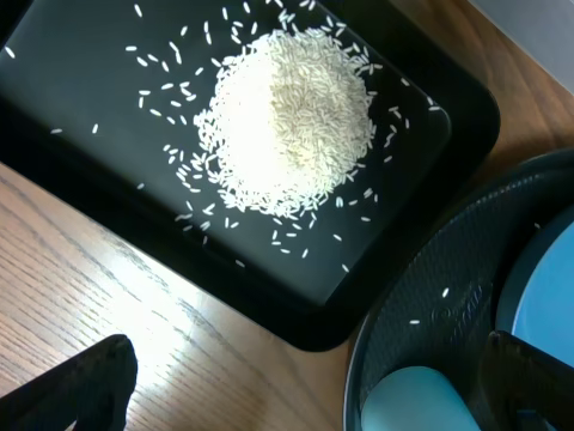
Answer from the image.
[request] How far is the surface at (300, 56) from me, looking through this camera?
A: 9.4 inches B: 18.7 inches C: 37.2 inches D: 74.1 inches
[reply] A
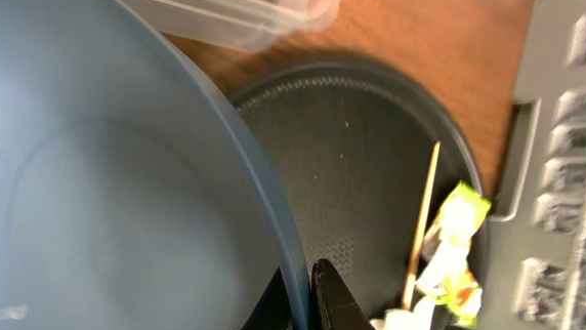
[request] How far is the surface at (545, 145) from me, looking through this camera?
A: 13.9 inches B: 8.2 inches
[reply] A
